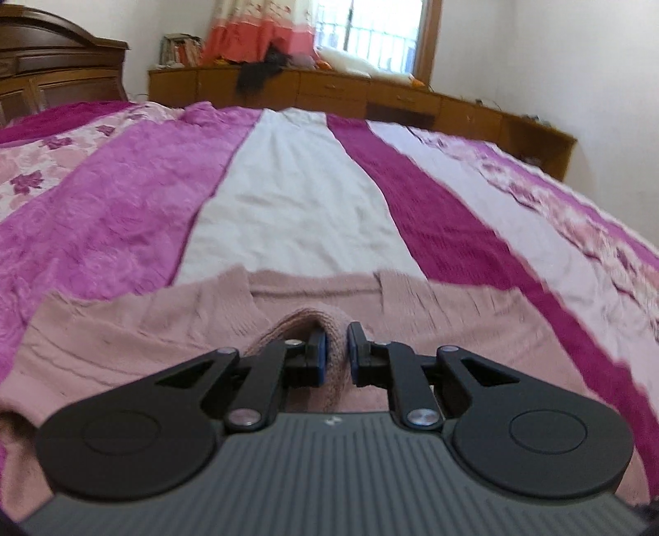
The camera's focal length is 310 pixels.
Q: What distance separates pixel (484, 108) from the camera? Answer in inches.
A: around 80.5 inches
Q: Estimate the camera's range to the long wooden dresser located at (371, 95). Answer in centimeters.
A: around 209.1 centimeters
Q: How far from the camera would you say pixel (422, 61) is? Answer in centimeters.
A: around 233.5 centimeters
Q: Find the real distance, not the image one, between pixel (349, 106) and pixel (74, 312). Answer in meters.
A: around 2.261 meters
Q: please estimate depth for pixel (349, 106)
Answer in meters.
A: around 2.106 meters
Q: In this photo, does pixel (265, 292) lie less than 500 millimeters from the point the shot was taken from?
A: yes
